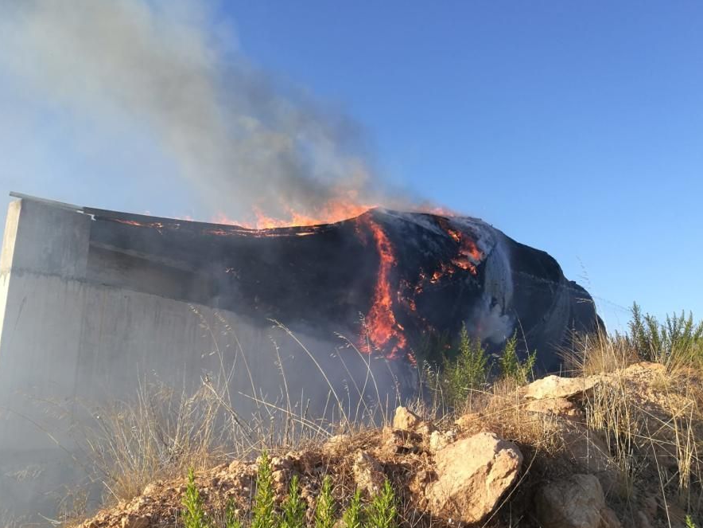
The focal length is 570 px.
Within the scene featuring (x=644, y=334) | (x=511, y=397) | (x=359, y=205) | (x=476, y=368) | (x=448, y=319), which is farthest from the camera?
(x=359, y=205)

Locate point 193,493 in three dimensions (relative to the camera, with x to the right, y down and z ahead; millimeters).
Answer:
(-595, 864, 2135)

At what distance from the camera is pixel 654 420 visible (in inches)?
191

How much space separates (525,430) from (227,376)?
555 cm

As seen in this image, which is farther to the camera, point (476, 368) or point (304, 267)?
point (304, 267)

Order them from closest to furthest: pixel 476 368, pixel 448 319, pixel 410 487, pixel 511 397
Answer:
pixel 410 487
pixel 511 397
pixel 476 368
pixel 448 319

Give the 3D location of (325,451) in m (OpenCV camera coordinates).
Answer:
(-0.16, 1.19, 3.59)

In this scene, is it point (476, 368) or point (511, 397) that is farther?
point (476, 368)

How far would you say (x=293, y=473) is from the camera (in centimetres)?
332

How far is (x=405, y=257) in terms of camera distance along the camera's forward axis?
33.7 feet

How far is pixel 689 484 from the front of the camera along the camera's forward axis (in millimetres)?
4238

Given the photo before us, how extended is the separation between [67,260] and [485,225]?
7.83m

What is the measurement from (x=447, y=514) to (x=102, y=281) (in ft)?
19.5

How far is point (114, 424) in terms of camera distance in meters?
5.72

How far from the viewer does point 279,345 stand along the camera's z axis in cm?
920

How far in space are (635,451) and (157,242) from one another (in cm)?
649

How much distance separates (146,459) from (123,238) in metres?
4.58

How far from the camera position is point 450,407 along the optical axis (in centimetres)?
665

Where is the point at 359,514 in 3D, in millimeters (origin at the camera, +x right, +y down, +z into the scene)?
(45, 1330, 2999)

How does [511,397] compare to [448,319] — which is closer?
[511,397]

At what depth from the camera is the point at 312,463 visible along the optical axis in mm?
3460

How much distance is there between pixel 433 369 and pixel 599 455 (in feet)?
17.9

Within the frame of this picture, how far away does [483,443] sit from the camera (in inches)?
131
